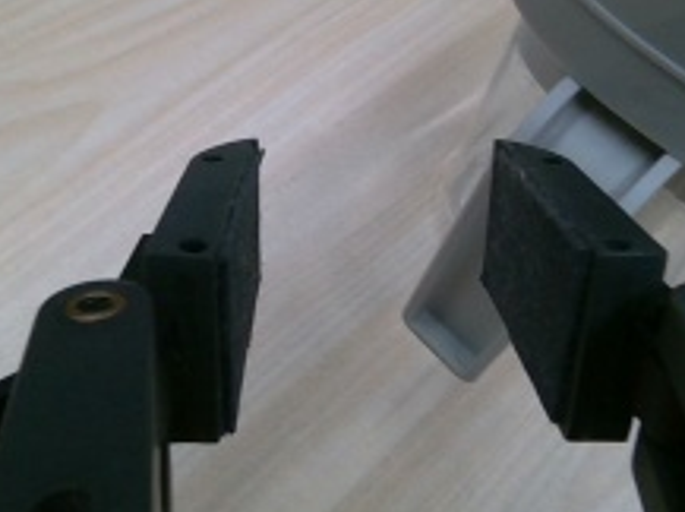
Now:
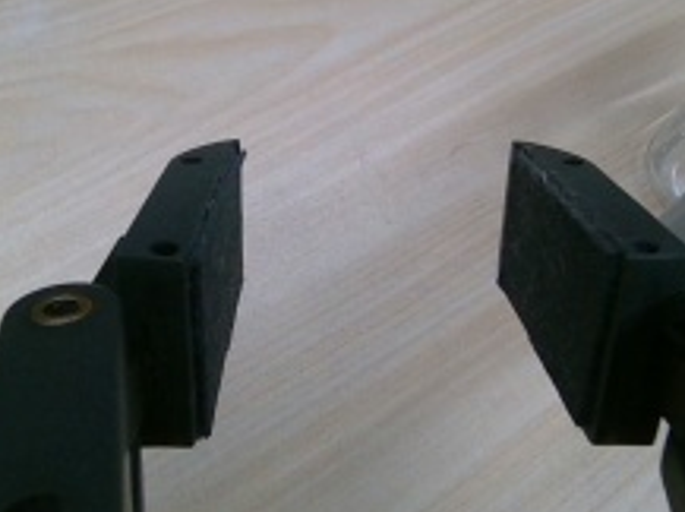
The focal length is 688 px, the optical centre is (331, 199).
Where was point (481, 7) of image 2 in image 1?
[268, 49]
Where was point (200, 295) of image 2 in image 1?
on the gripper
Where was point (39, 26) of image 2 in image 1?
out of view
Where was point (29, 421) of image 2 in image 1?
on the gripper
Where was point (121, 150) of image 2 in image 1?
out of view
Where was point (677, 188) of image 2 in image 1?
hidden
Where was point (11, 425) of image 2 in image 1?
on the gripper
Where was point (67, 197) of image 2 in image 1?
out of view
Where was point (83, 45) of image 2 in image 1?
out of view
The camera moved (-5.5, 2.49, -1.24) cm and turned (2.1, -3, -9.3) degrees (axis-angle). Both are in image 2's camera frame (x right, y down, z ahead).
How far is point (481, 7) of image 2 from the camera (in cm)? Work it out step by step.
In image 1: (268, 49)
Lens distortion: small
Without the rotation = (268, 49) rotated by (-2.1, 3, 9.3) degrees = (327, 70)
Disparity in x = 327 − 481 = -154 px
Pixels from centre = 327 − 331 = -4 px
Depth = (focal length × move right − pixels from centre × move ahead) / disparity = (688 × (-5.5) − (-4) × (-1.24)) / (-154) = (-3784 − 4.96) / (-154) = -3788.96 / (-154) = 24.6 cm
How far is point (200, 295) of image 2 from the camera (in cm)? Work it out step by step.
In image 1: it moves with the camera, so can't triangulate
Depth ≈ 8.2 cm
